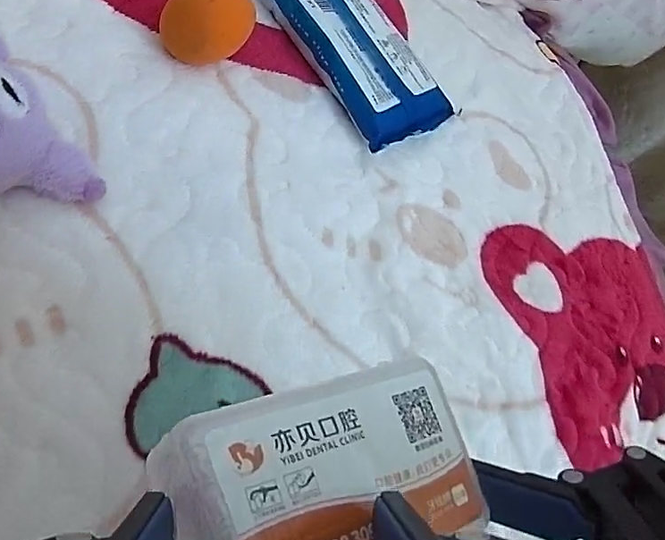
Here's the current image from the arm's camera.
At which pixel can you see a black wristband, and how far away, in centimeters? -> Black wristband not found.
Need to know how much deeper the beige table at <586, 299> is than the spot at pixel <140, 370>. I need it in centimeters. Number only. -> Not found.
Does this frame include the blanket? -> Yes.
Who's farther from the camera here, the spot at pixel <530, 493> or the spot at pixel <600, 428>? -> spot at pixel <600, 428>
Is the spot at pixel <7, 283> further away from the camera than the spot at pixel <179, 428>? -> Yes.
